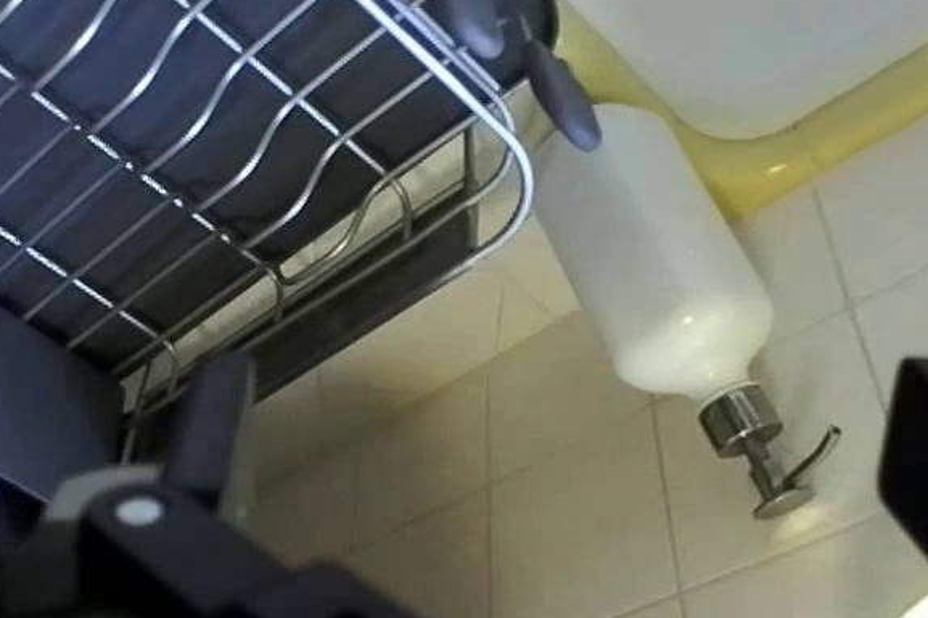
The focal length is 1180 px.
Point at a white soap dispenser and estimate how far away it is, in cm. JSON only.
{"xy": [661, 274], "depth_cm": 51.0}
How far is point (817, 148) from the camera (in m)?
0.602
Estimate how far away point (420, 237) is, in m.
0.537
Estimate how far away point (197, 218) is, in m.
0.588
